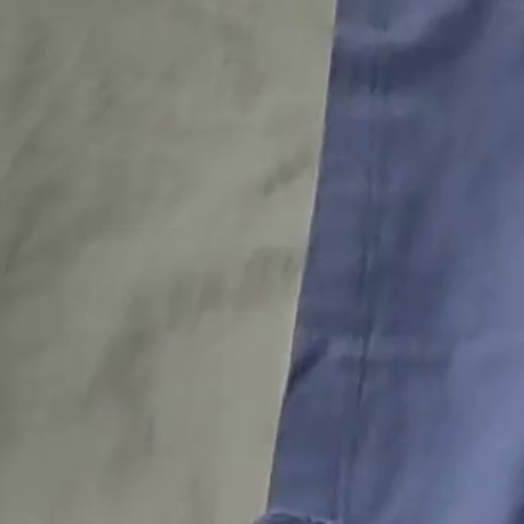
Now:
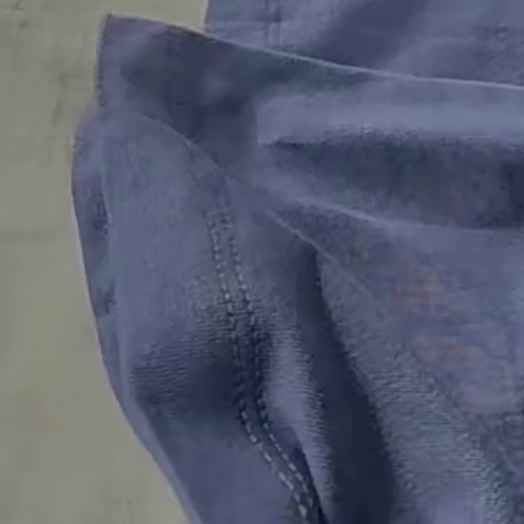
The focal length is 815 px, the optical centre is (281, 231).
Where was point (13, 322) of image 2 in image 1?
[192, 176]
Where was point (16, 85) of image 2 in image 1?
[187, 33]
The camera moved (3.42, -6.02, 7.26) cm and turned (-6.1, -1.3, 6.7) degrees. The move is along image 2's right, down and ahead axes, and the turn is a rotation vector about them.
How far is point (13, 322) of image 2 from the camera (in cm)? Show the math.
Match in image 1: (192, 176)
Lens distortion: too large to triangulate
Depth by eye ≈ 17.2 cm
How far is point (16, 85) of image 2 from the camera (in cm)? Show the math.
Match in image 1: (187, 33)
Lens distortion: too large to triangulate
Depth by eye ≈ 21.4 cm
